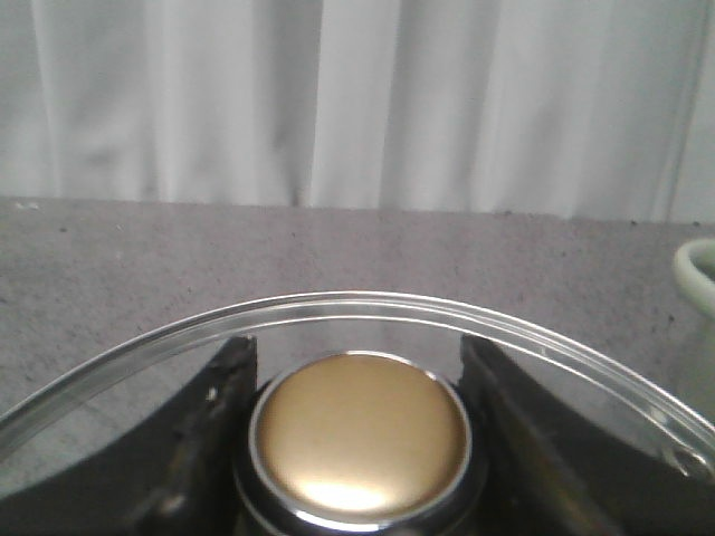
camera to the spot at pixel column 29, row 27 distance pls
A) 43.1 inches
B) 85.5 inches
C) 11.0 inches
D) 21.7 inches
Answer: D) 21.7 inches
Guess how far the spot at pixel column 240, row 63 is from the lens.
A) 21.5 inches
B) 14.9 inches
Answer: A) 21.5 inches
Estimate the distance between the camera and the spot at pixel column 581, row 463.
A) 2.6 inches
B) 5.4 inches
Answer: A) 2.6 inches
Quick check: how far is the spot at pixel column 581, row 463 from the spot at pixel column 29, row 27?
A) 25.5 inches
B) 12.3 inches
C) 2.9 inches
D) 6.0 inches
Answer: A) 25.5 inches
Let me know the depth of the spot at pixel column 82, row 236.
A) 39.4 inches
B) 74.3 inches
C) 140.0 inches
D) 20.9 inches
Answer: D) 20.9 inches
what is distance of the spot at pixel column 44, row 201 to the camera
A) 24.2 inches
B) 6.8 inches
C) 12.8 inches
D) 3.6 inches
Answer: A) 24.2 inches
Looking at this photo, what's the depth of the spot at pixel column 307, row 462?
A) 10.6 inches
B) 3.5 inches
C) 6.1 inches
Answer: B) 3.5 inches
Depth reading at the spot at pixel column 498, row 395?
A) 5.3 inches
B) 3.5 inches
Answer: B) 3.5 inches
